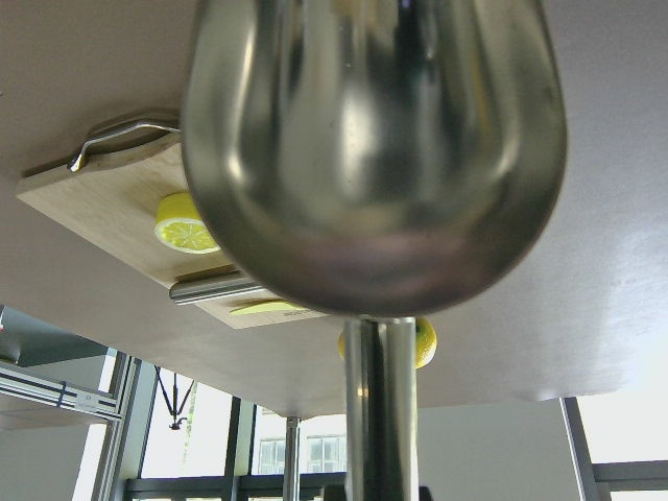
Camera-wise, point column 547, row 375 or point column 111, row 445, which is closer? Point column 547, row 375.
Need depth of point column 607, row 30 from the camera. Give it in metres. 0.276 metres.
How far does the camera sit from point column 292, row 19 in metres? 0.124 metres.
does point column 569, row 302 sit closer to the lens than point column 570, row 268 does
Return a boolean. False
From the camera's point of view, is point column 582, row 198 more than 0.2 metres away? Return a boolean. True
